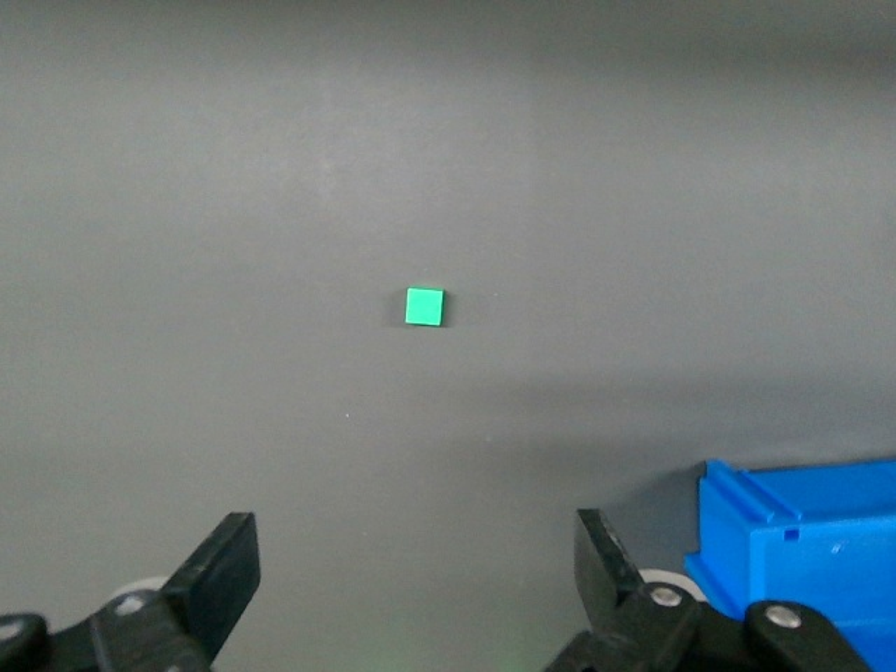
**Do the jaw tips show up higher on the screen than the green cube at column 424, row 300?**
No.

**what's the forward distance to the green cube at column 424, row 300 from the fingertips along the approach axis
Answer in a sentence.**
The fingertips would draw even with the green cube at column 424, row 300 after a forward move of 0.394 meters.

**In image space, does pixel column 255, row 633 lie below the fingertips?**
Yes.

